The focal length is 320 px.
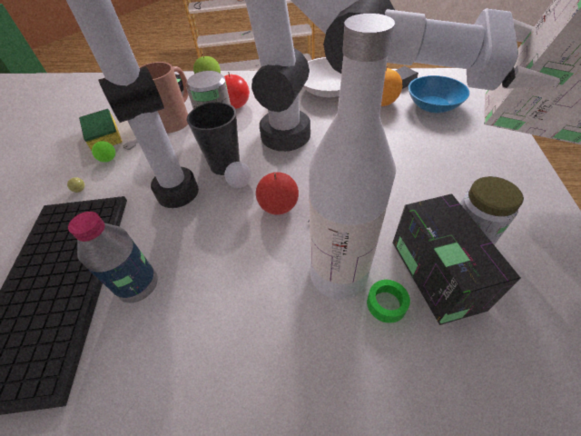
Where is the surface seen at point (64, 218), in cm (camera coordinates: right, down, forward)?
(-34.8, 0.1, 49.5)

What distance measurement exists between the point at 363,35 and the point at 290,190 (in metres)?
0.283

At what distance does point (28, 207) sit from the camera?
538mm

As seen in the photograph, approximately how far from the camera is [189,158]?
0.598 m

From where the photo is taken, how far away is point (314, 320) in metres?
0.388

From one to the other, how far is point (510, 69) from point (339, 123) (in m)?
0.262

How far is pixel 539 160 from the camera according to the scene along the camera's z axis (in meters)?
0.545

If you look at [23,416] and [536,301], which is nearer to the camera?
[23,416]

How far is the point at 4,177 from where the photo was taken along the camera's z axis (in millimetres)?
592

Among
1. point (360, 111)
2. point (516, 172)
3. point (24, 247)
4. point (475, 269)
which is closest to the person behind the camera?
point (360, 111)

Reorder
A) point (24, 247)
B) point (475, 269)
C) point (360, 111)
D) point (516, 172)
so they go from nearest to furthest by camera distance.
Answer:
point (360, 111) → point (475, 269) → point (24, 247) → point (516, 172)

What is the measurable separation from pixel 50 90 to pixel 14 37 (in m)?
1.656

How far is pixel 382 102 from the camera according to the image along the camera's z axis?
0.644m

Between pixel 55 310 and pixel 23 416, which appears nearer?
pixel 23 416

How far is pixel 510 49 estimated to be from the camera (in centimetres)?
35.7

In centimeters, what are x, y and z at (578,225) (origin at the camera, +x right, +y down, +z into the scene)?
(40.8, 1.1, 45.5)

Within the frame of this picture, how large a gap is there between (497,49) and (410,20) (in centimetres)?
10.1

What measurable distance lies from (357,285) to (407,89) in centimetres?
52.2

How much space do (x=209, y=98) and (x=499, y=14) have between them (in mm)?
412

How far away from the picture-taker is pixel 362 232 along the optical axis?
0.299 m

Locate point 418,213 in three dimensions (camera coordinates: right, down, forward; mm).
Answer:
(151, -6, 381)

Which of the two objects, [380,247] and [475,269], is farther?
[380,247]

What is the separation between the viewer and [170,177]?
0.485 m
